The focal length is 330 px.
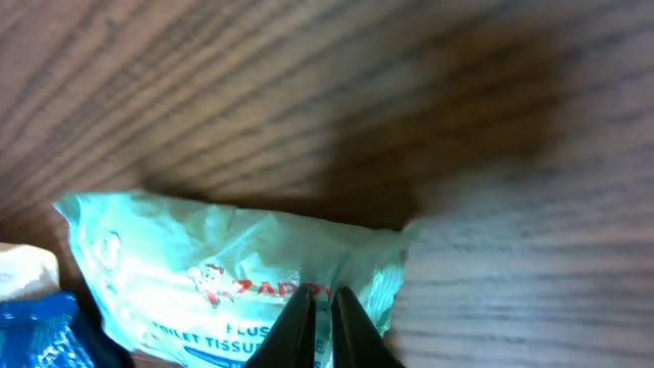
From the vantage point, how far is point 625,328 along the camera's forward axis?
9.6cm

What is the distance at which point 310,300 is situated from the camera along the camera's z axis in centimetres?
8.3

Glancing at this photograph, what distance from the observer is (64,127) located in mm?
144

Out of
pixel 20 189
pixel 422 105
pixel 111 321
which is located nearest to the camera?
pixel 422 105

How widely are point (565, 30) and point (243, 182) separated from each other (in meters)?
0.103

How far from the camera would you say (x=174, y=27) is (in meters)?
0.108

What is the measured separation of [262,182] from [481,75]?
7.7cm

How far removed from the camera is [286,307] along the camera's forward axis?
0.257ft

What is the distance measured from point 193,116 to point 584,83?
0.116 metres

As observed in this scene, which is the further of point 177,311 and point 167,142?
point 167,142

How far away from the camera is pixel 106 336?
0.629ft

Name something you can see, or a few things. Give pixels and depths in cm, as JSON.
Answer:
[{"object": "mint-green toilet tissue pack", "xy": [226, 276], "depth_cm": 9.7}]

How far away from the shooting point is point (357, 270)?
93 millimetres

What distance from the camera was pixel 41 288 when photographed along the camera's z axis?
181 mm

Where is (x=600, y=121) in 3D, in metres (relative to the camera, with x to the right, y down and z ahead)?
(0.067, -0.015, 0.080)

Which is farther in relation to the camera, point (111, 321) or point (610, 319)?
point (111, 321)

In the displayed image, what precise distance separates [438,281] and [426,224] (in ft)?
0.071

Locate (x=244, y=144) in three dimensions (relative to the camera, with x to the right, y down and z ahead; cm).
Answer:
(-2.8, -1.3, 11.6)
